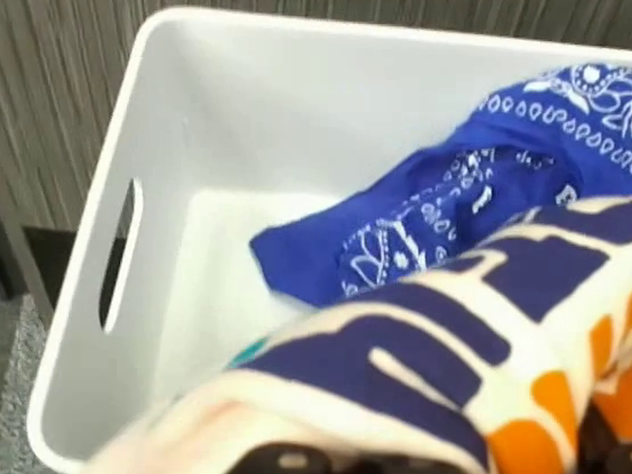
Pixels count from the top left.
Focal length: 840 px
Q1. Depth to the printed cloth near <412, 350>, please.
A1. 0.134m.

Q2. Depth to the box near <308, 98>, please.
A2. 0.567m.

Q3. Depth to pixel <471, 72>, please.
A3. 0.534m.

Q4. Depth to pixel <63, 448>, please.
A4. 0.369m.

